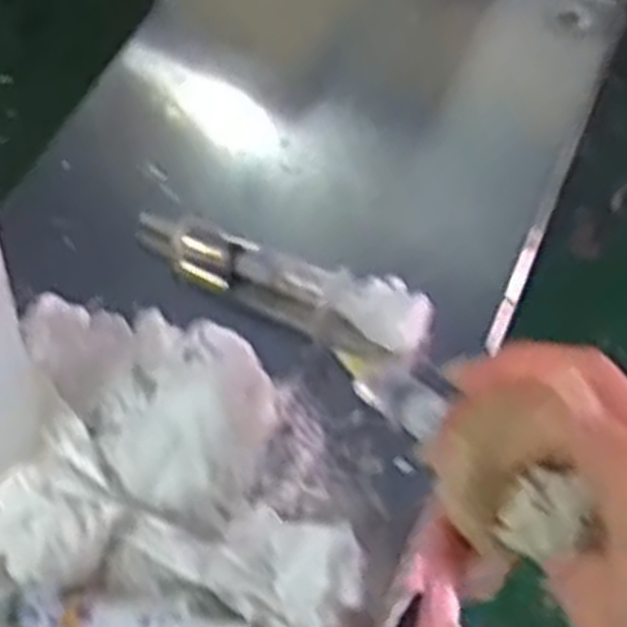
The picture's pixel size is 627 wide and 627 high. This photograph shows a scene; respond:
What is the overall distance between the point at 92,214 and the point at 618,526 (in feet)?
0.96

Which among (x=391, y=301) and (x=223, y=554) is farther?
(x=391, y=301)

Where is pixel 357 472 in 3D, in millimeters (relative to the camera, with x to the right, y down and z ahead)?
(18, 64, 447)

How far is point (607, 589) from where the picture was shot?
1.080ft

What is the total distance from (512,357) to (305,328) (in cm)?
16.7

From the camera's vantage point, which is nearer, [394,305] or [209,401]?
[209,401]

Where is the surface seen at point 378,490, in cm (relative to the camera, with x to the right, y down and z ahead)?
(2.6, 7.2, 44.8)

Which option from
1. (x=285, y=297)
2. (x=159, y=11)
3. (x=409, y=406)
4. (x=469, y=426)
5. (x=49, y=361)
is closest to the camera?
(x=469, y=426)

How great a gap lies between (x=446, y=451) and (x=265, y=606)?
10.2 cm

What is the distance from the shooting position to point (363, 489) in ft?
1.46

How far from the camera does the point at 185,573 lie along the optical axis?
0.40 m

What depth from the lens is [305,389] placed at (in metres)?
0.47

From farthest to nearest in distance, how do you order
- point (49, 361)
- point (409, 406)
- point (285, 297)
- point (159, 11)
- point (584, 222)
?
point (584, 222)
point (159, 11)
point (285, 297)
point (49, 361)
point (409, 406)

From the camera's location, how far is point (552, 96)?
23.21 inches

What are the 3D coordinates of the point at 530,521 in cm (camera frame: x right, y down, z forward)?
(6.5, 6.2, 33.5)

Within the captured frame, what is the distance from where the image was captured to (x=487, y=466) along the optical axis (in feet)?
1.14

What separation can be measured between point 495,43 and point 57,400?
33.6 centimetres

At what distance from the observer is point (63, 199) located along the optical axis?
519 millimetres

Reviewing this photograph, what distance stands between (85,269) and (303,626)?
0.20m

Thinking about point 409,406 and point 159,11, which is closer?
point 409,406

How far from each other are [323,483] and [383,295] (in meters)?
0.09

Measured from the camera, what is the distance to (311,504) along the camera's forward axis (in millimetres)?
437

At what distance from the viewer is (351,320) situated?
1.589 feet
